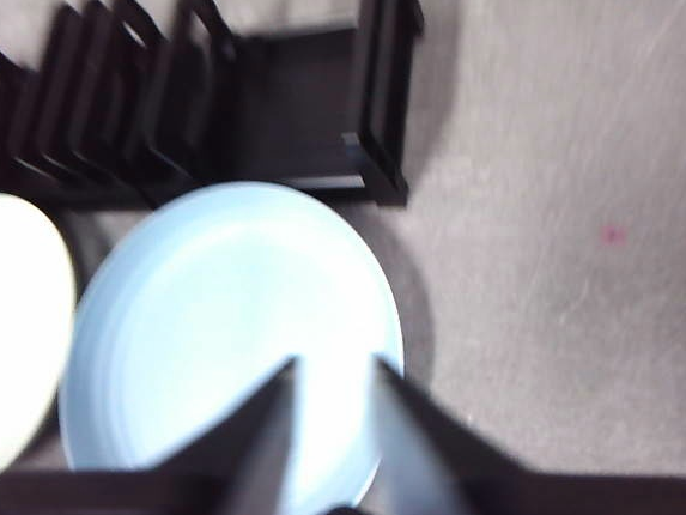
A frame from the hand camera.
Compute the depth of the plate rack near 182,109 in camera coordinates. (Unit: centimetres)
29.8 cm.
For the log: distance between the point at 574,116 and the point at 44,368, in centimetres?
34.4 cm.
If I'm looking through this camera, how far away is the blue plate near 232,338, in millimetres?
303 mm.
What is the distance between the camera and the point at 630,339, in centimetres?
24.0 cm.
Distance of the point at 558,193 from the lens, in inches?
10.5 in.
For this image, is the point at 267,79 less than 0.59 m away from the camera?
Yes.
